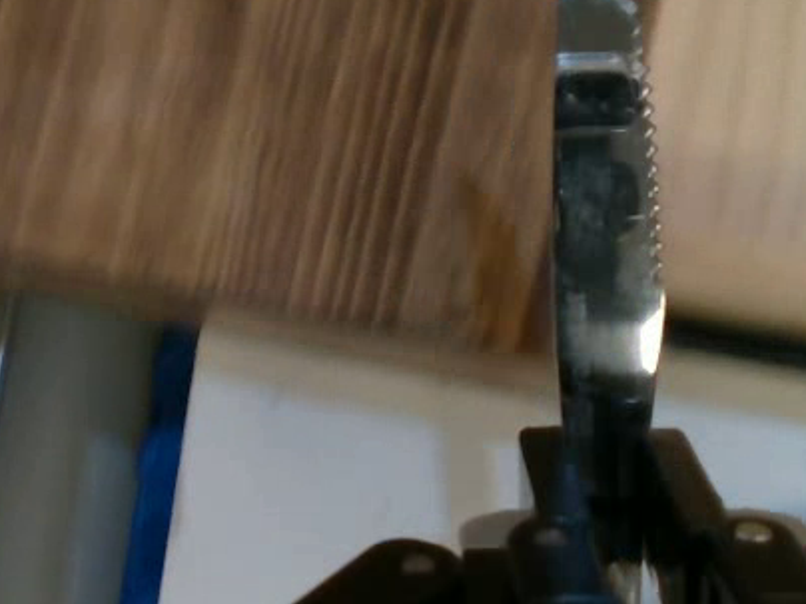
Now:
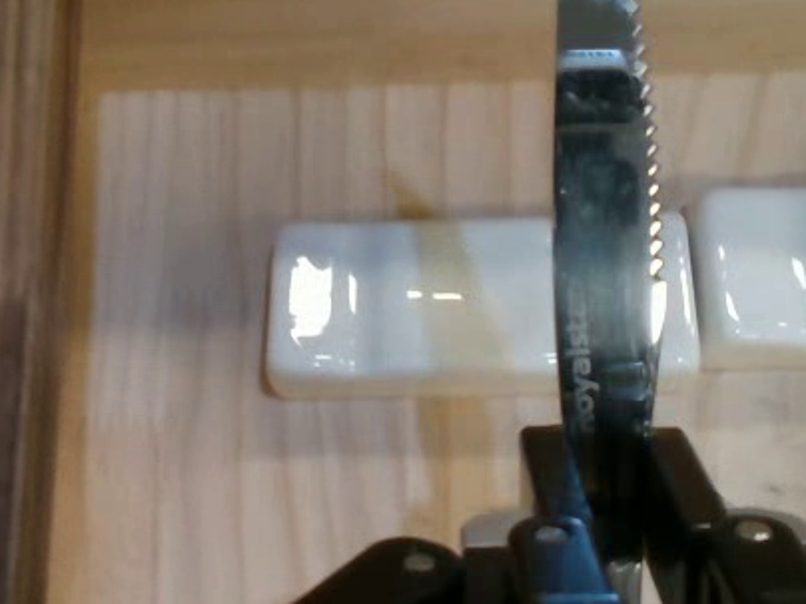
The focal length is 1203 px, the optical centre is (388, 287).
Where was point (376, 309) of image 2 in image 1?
out of view
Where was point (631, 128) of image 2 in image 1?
moved
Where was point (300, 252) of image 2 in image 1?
out of view
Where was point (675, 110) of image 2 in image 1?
out of view
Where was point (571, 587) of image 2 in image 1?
on the gripper
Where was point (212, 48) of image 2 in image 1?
out of view
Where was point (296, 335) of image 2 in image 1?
out of view
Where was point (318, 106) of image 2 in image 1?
out of view
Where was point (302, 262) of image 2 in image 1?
out of view
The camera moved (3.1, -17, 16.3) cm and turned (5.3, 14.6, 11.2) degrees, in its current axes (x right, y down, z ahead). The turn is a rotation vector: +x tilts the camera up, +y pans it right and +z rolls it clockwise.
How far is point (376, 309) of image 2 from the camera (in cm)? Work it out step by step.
Same point in image 1: out of view, so can't triangulate
Depth ≈ 29.2 cm
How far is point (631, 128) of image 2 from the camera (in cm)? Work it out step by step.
Same point in image 1: it moved, so can't triangulate
Depth ≈ 16.8 cm
